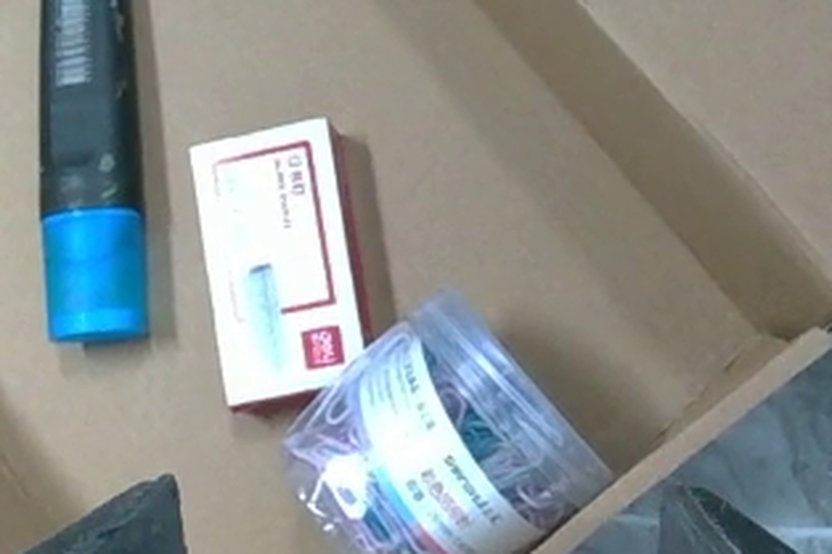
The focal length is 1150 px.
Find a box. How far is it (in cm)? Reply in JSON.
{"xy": [260, 176], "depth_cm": 29.2}
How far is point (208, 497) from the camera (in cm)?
30.2
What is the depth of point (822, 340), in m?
0.224
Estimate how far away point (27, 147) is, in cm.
32.0
